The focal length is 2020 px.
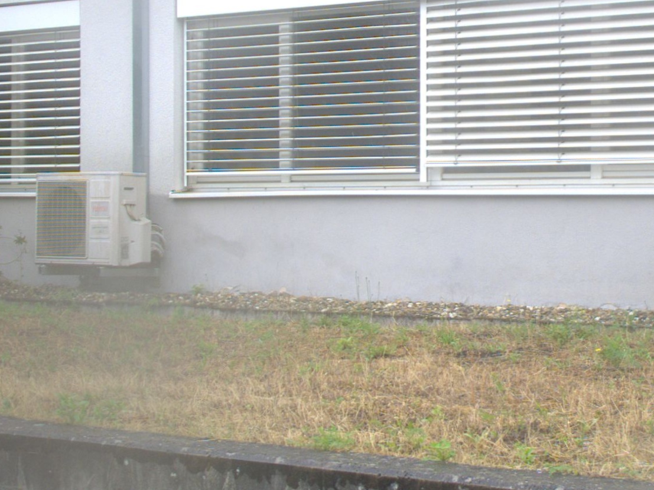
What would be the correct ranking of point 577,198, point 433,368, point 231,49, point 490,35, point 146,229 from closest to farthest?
point 433,368 < point 577,198 < point 490,35 < point 146,229 < point 231,49

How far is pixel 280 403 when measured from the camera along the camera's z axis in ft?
25.9

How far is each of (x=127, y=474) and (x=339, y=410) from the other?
1.31 metres

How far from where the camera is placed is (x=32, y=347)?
35.9 feet

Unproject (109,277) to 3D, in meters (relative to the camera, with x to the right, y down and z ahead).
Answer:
(-1.55, 0.23, 14.52)

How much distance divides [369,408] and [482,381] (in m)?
1.47

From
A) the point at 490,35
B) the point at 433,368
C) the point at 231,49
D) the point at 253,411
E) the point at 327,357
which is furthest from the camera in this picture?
the point at 231,49

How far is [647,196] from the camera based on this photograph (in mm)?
11627

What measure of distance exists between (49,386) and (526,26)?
4.56 metres

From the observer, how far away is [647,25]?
11.7 metres

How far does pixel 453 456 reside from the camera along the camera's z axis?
613 cm

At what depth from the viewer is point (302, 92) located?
533 inches

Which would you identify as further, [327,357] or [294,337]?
[294,337]

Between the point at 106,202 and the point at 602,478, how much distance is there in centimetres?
833

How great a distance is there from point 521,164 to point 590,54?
813mm

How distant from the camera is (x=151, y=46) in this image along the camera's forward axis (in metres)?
14.3

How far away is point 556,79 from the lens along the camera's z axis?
13.5 meters

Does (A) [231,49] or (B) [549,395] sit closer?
(B) [549,395]

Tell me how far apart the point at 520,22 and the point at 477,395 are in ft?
15.7

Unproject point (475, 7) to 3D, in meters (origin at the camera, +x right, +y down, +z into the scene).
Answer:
(0.92, -1.46, 12.50)

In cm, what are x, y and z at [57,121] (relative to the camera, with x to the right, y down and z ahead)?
(-199, -90, 1501)

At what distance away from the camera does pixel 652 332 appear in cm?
1075
